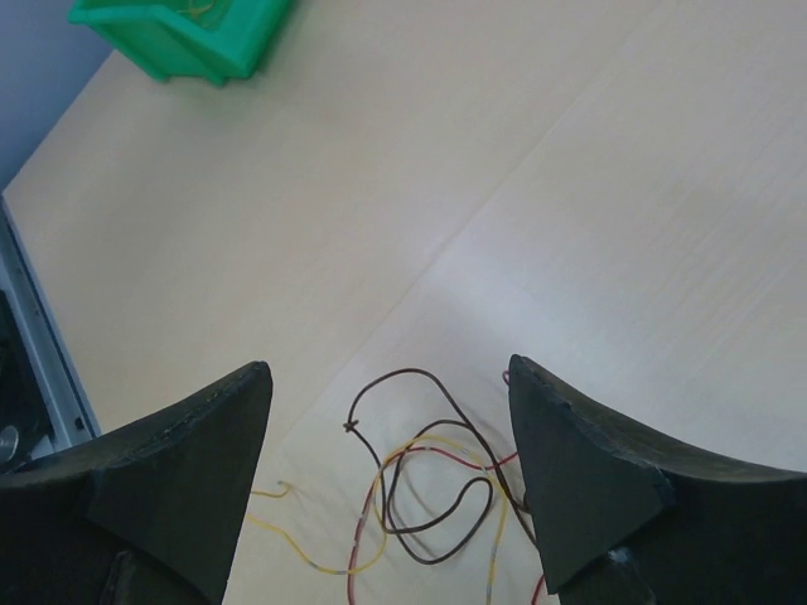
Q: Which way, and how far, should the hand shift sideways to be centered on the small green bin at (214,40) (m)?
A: left: 0.136 m
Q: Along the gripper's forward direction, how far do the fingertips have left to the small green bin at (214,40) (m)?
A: about 0.309 m
